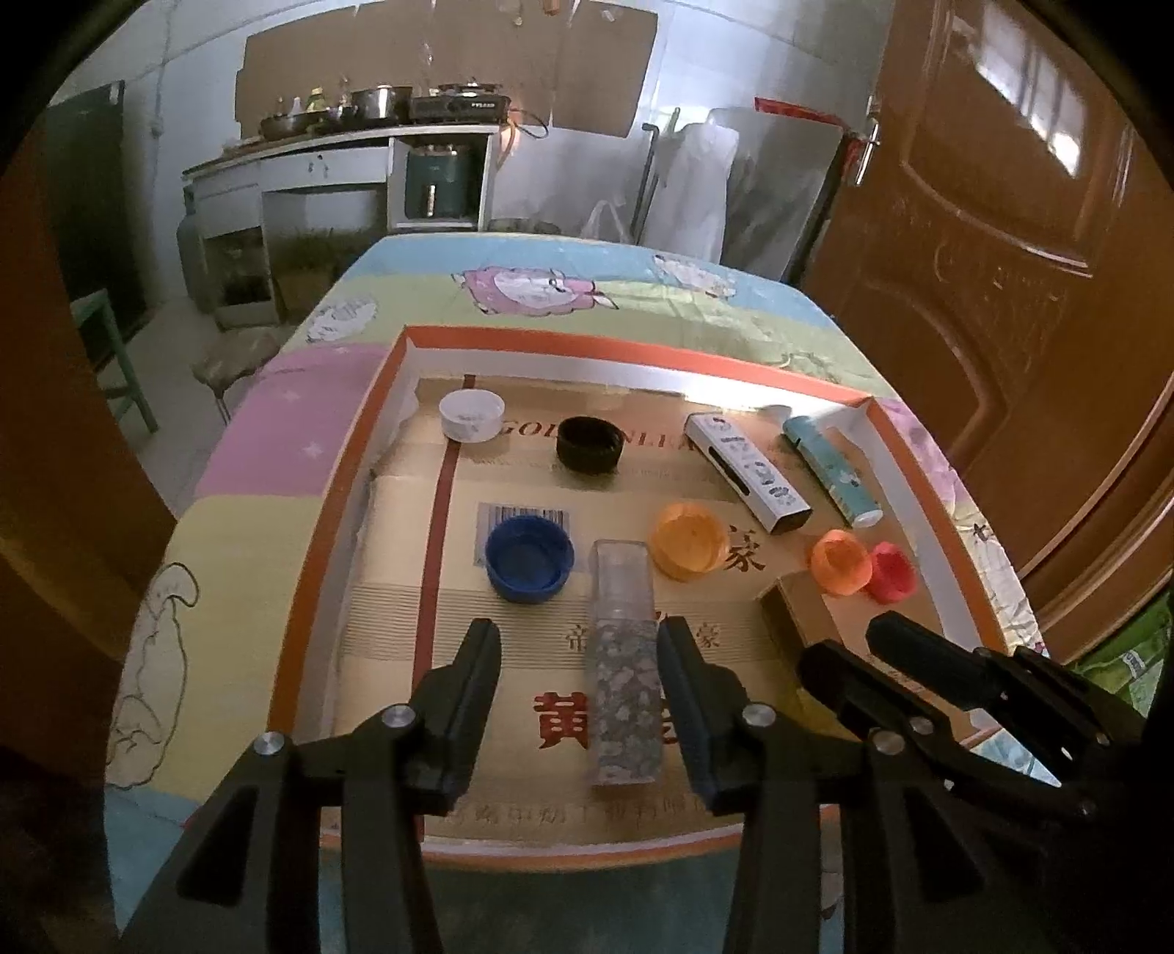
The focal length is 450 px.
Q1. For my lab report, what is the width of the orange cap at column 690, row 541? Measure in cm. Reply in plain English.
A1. The estimated width of the orange cap at column 690, row 541 is 3.0 cm.

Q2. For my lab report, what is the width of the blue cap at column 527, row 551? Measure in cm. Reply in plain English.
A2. The estimated width of the blue cap at column 527, row 551 is 3.0 cm.

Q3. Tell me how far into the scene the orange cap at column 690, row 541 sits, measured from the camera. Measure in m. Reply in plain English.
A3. From the lens, the orange cap at column 690, row 541 is about 0.170 m away.

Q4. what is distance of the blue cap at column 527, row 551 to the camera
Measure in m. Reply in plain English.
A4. The blue cap at column 527, row 551 lies at roughly 0.152 m from the camera.

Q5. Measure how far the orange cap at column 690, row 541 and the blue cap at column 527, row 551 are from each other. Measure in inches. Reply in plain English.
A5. Between the orange cap at column 690, row 541 and the blue cap at column 527, row 551, the distance is 2.5 in.

